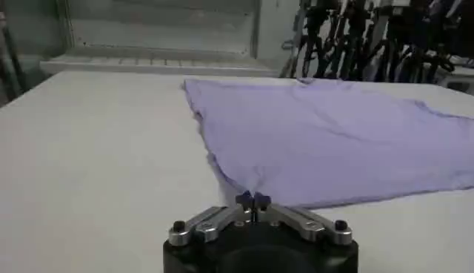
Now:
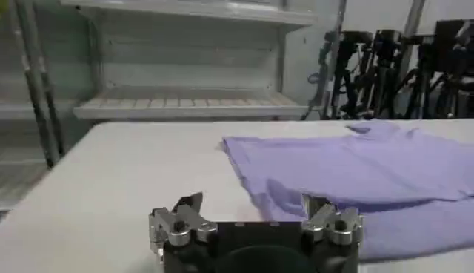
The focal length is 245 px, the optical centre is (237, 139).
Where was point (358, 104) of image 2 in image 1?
[328, 71]
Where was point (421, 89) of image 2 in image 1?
[388, 59]
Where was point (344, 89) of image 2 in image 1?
[314, 55]
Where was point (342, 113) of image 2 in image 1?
hidden
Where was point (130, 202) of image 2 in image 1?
[86, 124]
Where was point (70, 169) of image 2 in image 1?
[31, 101]
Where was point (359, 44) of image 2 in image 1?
[331, 11]
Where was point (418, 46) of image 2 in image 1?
[388, 17]
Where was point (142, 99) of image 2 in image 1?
[113, 58]
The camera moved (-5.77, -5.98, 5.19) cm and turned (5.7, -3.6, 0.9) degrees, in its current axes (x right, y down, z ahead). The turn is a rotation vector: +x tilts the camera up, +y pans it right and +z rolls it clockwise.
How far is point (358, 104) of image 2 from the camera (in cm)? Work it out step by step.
Match in image 1: (328, 71)
Lens distortion: small
Corrected for the turn = (328, 71) rotated by (-5.7, 3.6, -0.9) degrees = (343, 94)
Parallax in x = 343 - 358 = -15 px
Pixels from centre = 343 - 237 = 106 px
Depth = (focal length · move right - pixels from centre · move ahead) / parallax = (245 · (-5.77) - 106 · 5.19) / (-15) = (-1413.65 - 550.14) / (-15) = -1963.79 / (-15) = 130.9 cm
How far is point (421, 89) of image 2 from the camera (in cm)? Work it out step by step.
Match in image 1: (388, 59)
Lens distortion: small
Corrected for the turn = (388, 59) rotated by (-5.7, 3.6, -0.9) degrees = (404, 80)
Parallax in x = 404 - 421 = -17 px
Pixels from centre = 404 - 237 = 167 px
Depth = (focal length · move right - pixels from centre · move ahead) / parallax = (245 · (-5.77) - 167 · 5.19) / (-17) = (-1413.65 - 866.73) / (-17) = -2280.38 / (-17) = 134.1 cm
